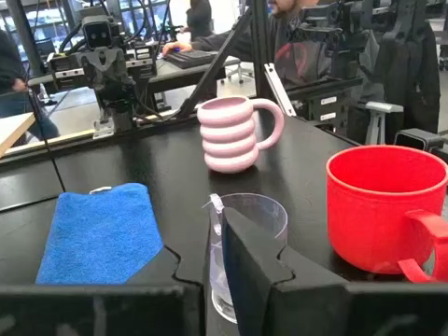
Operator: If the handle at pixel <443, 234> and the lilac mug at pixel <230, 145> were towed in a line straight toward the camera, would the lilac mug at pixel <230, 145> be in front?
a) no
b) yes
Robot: a)
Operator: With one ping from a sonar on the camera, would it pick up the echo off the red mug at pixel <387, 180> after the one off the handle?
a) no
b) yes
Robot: b)
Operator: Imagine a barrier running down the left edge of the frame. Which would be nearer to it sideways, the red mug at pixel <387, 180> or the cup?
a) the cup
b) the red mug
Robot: a)
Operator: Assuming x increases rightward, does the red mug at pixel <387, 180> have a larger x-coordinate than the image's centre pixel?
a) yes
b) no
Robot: a)
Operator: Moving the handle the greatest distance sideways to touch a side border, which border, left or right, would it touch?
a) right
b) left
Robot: b)
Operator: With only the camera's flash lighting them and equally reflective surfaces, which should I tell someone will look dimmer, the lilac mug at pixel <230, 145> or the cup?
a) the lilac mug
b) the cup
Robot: a)
